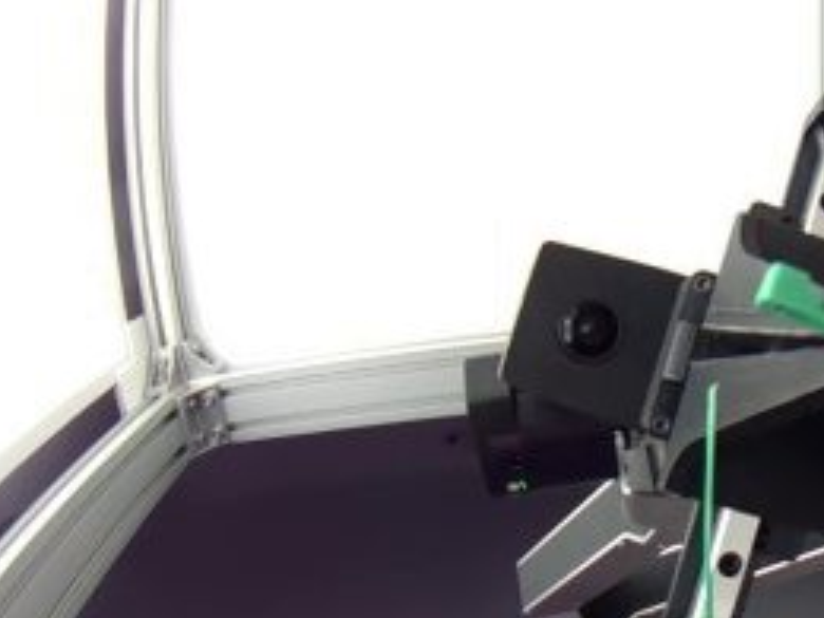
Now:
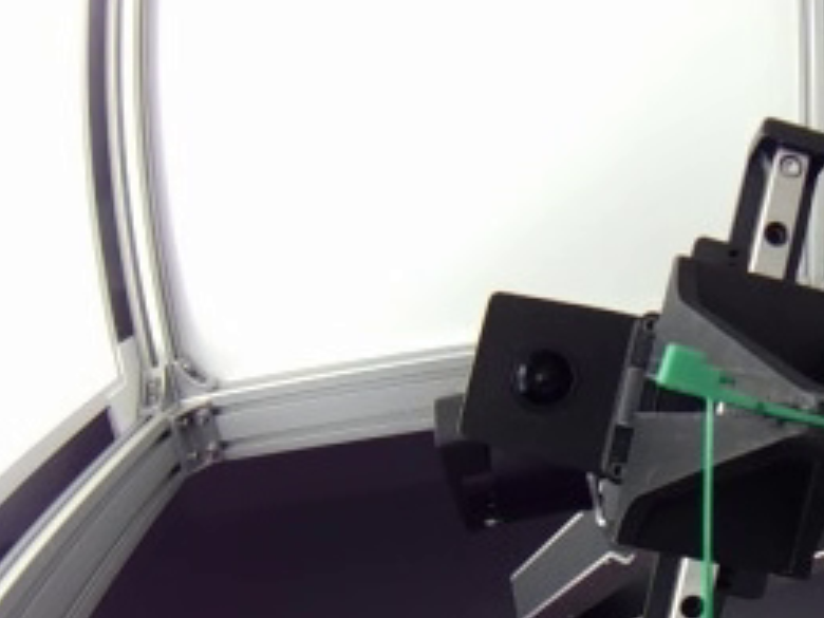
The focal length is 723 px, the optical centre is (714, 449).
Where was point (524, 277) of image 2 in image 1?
hidden
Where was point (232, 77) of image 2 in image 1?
[250, 60]
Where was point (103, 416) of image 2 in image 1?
[109, 395]
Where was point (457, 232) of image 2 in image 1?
[471, 221]
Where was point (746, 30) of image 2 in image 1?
[764, 28]
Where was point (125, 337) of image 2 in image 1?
[134, 317]
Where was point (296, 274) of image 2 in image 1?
[308, 258]
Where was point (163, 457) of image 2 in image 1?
[169, 438]
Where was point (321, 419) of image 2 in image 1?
[329, 404]
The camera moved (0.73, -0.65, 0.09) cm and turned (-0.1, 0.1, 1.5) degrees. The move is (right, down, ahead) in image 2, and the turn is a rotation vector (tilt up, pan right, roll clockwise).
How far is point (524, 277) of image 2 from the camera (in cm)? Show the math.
Same point in image 1: hidden, so can't triangulate
Depth ≈ 73.2 cm
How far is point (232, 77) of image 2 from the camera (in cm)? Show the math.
Same point in image 1: (250, 60)
Lens distortion: too large to triangulate
Depth ≈ 54.7 cm
